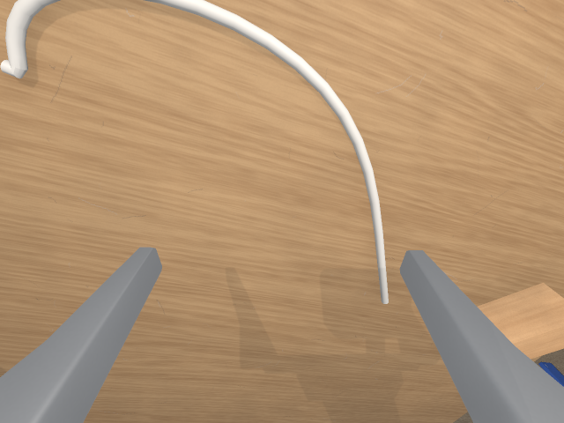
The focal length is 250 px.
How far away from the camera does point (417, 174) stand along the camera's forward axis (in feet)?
0.54

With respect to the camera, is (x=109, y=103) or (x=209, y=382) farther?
(x=209, y=382)

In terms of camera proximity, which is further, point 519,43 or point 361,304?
point 361,304

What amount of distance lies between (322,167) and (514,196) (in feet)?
0.46

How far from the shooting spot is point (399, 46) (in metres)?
0.13

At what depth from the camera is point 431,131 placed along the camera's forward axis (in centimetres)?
15.0

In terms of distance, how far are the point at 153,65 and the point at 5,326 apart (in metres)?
0.24

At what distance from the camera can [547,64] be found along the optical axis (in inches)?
5.38

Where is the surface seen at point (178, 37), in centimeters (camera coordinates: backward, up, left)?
(-11.7, 8.0, 4.8)

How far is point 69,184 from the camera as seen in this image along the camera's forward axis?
14.7 cm

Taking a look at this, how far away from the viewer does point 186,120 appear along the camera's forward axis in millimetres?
135

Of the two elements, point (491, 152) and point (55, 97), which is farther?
point (491, 152)

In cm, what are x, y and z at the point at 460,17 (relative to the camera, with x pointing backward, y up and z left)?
(-12.2, 9.4, -8.6)

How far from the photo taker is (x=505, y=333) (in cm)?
21.4

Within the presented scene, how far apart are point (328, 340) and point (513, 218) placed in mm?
184

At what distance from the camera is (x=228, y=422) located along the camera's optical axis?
31.5cm

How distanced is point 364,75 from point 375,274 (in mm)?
147

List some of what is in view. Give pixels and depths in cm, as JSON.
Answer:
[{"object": "block", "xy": [530, 319], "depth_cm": 21.4}]
